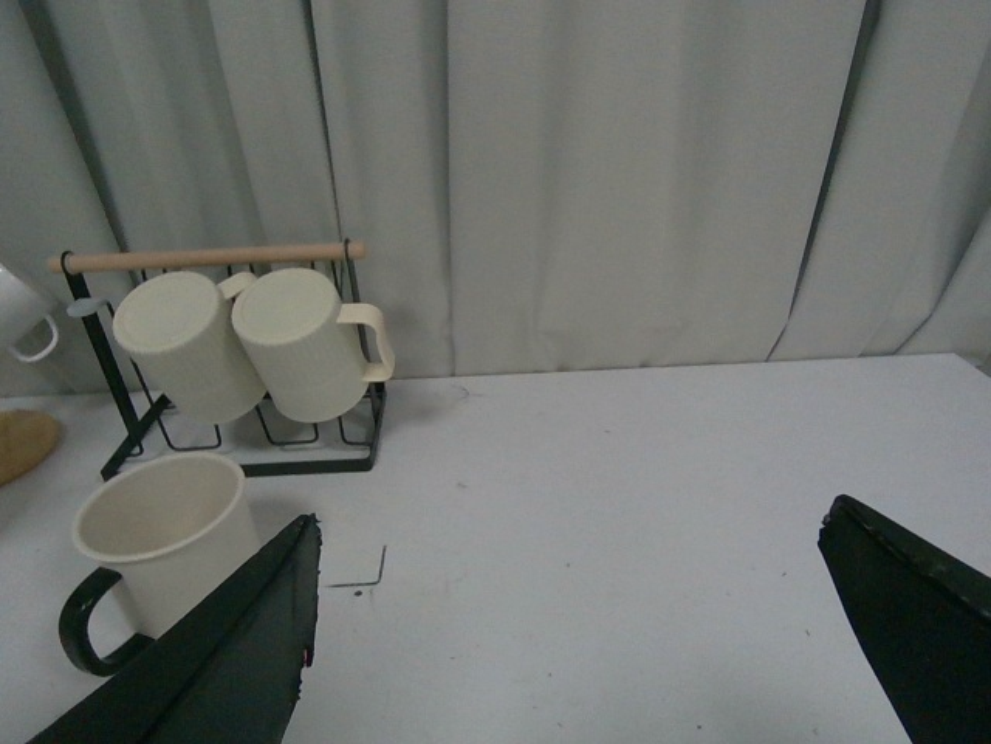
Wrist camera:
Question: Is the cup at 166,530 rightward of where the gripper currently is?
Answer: no

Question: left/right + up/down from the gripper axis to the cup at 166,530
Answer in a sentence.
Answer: To center the cup at 166,530 on the tool axis, the gripper moves 22.9 cm left and 22.3 cm down.

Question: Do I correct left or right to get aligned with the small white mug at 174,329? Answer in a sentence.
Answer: To line up with the small white mug at 174,329, the gripper must shift left.

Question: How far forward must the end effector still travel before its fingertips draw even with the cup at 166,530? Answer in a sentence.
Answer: The axial distance from the jaws to the cup at 166,530 is 22.7 cm.

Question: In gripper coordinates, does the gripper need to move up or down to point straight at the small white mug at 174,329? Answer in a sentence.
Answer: To aim directly at the small white mug at 174,329, the end effector must shift, in its own frame, down.

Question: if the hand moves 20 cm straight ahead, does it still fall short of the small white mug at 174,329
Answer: yes

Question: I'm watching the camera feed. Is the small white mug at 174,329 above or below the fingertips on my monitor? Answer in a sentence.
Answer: In the image, the small white mug at 174,329 is above the fingertips.

